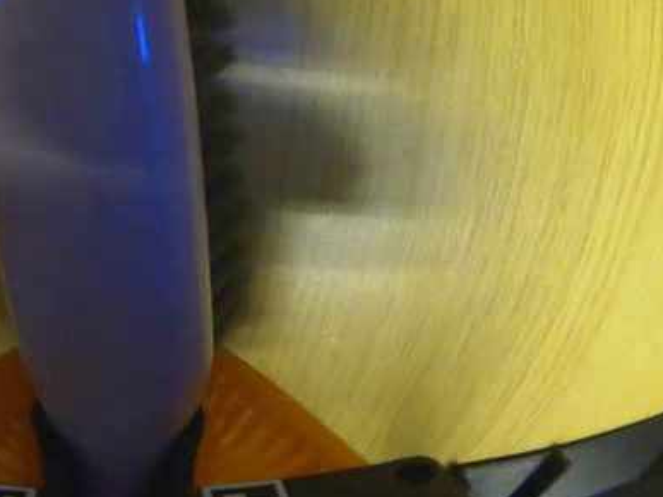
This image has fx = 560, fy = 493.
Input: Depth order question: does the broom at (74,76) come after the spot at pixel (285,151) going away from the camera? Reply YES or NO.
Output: NO
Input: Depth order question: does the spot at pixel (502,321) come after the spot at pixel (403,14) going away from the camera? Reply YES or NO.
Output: YES
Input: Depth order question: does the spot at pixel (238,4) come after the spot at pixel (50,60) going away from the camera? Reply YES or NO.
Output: YES
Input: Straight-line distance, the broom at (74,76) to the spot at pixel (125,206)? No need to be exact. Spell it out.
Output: two centimetres
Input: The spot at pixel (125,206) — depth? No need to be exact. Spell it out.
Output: seven centimetres
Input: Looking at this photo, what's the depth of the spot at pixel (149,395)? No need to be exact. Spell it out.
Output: nine centimetres
